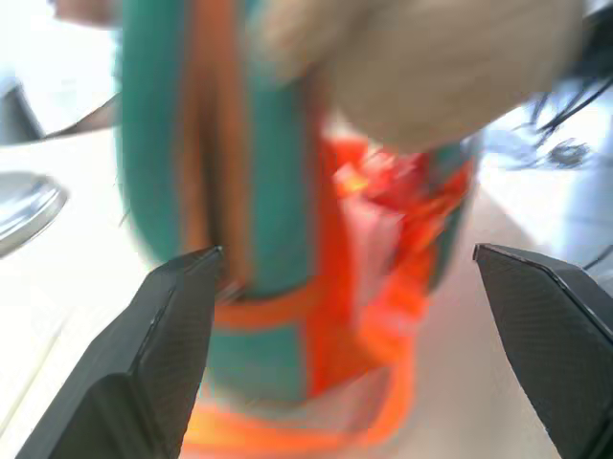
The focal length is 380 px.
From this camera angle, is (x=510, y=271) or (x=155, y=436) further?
(x=510, y=271)

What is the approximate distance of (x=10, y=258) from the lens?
37.3cm

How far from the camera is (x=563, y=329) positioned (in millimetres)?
68

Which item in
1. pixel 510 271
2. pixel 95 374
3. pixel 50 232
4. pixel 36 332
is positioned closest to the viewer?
pixel 95 374

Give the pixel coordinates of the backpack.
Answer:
[239, 190]

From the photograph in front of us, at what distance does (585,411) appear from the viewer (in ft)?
0.208

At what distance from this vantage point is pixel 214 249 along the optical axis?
93mm

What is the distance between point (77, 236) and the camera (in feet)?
1.274

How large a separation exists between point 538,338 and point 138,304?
0.256 ft

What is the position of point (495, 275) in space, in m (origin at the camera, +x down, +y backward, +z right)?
(0.011, -0.095, 0.048)

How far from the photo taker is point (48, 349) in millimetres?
274

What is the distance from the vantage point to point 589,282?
0.221 feet

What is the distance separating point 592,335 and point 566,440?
0.022 metres

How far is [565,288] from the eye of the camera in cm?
7.0

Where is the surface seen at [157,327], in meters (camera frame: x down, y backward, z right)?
(0.016, -0.064, -0.025)

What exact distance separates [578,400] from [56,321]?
13.38 inches

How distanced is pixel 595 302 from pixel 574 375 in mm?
13

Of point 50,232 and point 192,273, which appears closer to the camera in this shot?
point 192,273
